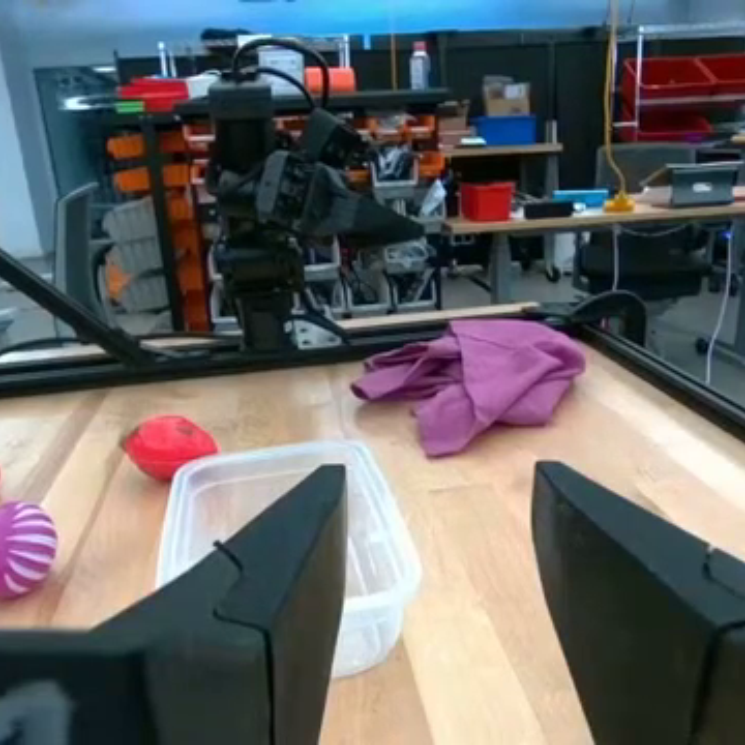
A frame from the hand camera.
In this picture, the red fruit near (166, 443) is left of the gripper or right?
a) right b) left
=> b
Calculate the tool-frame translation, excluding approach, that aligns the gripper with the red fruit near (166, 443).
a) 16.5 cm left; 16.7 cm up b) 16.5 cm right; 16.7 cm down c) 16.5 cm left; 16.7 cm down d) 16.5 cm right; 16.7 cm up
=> c
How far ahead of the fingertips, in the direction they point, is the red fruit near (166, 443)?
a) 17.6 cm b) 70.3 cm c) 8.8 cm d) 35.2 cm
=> d
